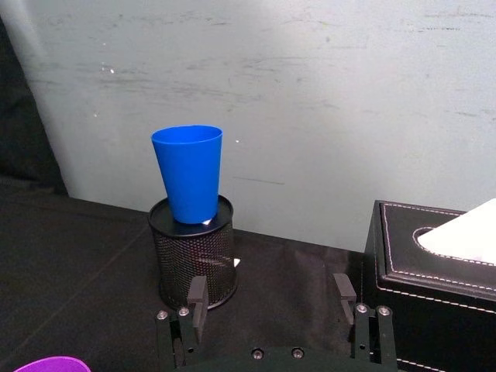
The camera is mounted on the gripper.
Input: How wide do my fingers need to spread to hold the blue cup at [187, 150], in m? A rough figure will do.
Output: Around 0.05 m.
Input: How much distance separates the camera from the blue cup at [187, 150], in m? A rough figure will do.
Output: Around 0.25 m.
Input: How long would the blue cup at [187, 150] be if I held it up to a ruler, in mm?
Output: Around 95 mm.
